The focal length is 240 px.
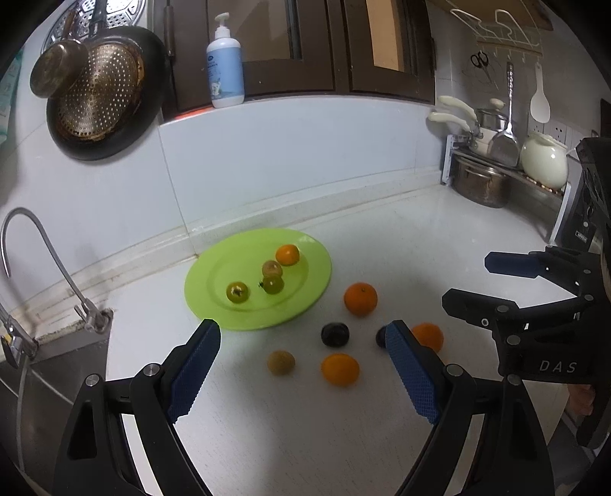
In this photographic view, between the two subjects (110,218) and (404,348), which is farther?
(110,218)

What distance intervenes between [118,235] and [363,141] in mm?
526

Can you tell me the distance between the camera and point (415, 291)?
0.297 meters

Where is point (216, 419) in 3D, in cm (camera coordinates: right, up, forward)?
(-8.5, -15.8, 18.0)

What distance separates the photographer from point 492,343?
0.677 feet

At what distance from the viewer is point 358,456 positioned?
14.5cm

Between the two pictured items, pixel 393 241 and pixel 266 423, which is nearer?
pixel 266 423

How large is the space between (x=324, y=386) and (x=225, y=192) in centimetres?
34.3

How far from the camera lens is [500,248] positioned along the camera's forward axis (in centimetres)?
35.1

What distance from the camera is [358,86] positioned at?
0.435 m

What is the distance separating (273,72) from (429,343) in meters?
0.512

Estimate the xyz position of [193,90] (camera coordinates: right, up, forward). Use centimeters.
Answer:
(-19.8, 30.6, 30.8)

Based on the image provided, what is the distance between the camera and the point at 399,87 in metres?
0.472

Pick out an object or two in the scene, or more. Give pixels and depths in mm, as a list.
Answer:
- white bench [439, 237]: 399 mm

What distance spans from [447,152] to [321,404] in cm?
70.4

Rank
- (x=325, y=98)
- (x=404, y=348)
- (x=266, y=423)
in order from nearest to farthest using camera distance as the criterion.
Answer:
(x=404, y=348)
(x=266, y=423)
(x=325, y=98)

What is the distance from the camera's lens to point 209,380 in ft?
0.711

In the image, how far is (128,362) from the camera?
0.227 m
